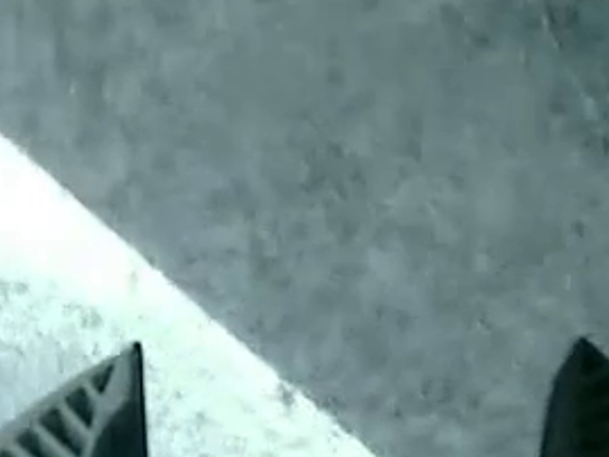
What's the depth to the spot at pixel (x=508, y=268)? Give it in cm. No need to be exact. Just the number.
26
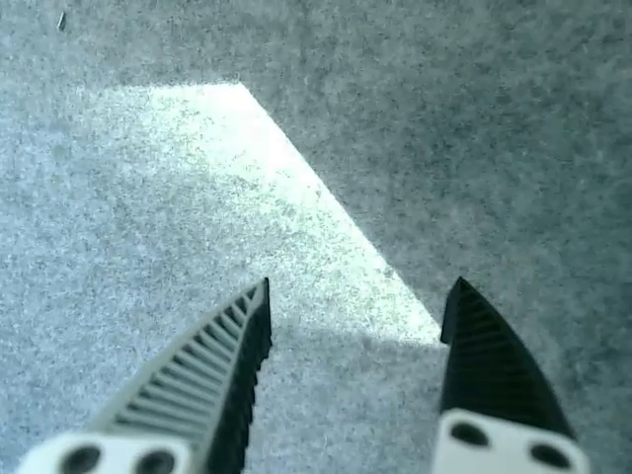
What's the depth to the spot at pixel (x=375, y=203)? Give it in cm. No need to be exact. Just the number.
22
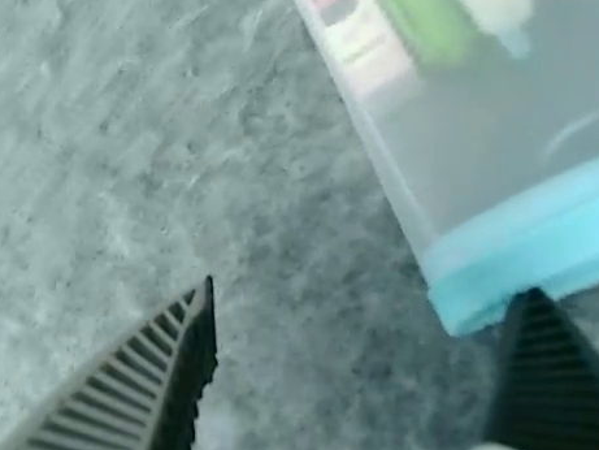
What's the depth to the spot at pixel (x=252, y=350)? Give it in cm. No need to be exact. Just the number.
15
